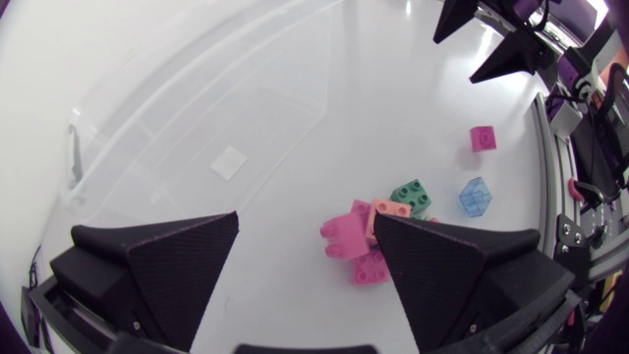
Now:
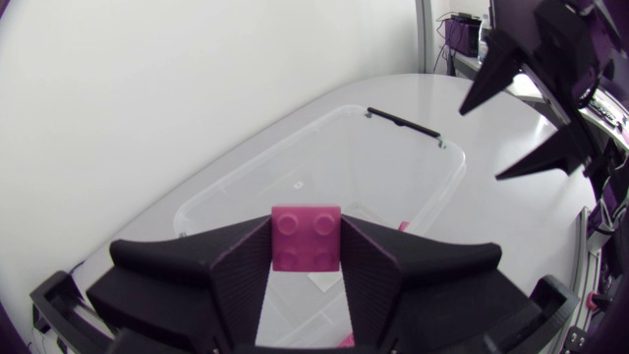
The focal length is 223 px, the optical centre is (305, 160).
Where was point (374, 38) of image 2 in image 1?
out of view
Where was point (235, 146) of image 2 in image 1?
[151, 76]
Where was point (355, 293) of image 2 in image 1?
on the gripper
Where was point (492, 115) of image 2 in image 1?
[419, 13]
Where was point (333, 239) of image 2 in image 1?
moved
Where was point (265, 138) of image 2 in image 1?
[179, 60]
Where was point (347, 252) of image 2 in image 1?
on the gripper
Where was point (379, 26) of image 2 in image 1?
out of view
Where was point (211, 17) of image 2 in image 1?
out of view
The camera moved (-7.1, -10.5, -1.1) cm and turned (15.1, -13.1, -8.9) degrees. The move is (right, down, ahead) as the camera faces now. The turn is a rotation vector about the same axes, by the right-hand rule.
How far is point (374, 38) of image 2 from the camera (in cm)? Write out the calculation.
Match in image 1: out of view, so can't triangulate
Depth by eye ≈ 86.1 cm
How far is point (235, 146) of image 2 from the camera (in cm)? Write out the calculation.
Match in image 1: (151, 76)
Lens distortion: too large to triangulate
Depth by eye ≈ 63.6 cm
